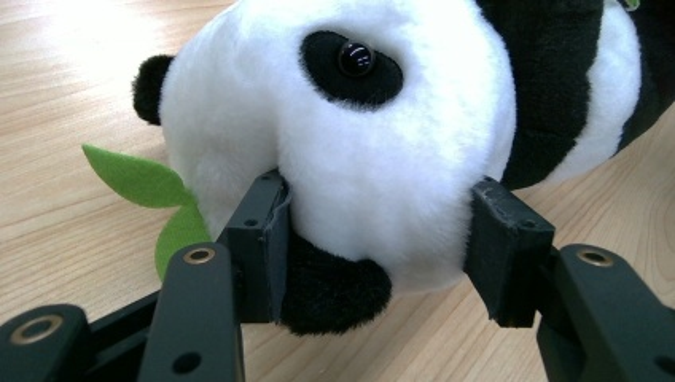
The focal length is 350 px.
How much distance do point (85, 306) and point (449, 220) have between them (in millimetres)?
131

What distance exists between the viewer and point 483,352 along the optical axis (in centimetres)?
15.1

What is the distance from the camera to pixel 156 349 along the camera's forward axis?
1.94 inches

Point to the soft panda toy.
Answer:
(382, 144)

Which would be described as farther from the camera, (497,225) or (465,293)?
(465,293)

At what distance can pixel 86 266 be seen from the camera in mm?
133

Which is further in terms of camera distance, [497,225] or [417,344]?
[417,344]

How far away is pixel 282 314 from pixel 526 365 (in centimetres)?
12.4

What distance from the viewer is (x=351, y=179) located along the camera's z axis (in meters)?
0.103

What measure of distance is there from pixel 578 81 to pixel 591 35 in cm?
1.4

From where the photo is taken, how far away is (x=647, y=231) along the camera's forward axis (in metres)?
0.227

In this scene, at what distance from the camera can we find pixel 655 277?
0.671 feet

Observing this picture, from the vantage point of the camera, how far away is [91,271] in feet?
0.434

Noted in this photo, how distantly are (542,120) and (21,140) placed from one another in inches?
8.60

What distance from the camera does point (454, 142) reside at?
99 mm

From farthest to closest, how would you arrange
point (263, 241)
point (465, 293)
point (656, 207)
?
point (656, 207)
point (465, 293)
point (263, 241)

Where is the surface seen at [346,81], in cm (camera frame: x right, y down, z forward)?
(0.3, -3.3, 10.3)

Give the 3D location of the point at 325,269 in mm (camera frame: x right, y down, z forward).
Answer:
(-3, 22, 99)
